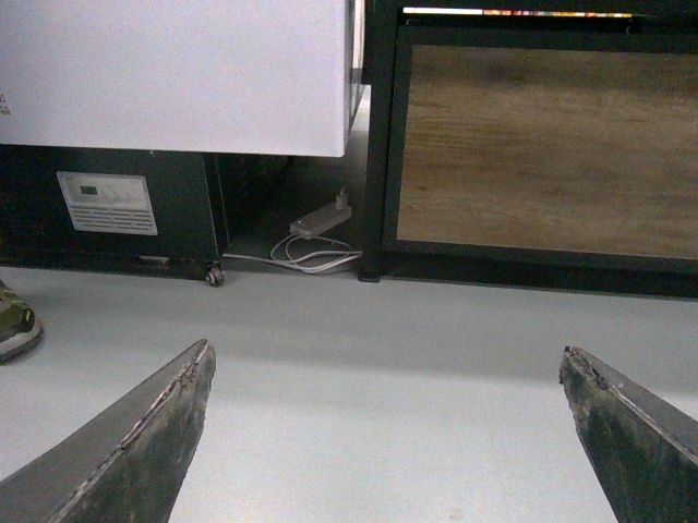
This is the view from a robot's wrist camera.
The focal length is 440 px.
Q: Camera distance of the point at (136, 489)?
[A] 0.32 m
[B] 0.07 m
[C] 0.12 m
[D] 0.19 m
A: [B]
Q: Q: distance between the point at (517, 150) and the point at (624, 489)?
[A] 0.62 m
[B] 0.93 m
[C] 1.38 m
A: [B]
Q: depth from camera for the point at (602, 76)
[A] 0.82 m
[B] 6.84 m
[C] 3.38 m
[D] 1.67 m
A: [A]
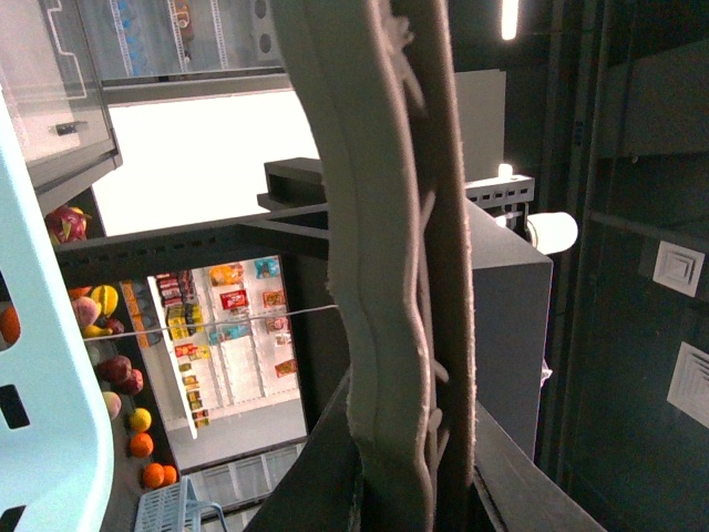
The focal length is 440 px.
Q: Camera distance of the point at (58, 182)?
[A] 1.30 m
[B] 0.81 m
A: [B]
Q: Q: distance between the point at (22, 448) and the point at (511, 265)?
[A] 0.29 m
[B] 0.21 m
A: [A]
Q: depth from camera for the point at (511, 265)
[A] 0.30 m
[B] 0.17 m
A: [A]
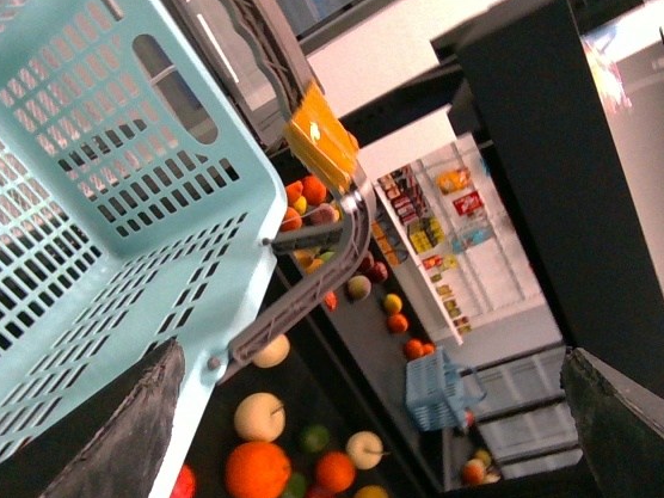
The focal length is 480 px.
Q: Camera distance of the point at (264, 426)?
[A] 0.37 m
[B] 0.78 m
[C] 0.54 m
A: [B]
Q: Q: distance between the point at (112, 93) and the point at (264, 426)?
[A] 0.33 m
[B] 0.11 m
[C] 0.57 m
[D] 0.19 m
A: [C]
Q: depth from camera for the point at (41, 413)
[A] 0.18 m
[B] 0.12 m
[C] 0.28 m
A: [C]
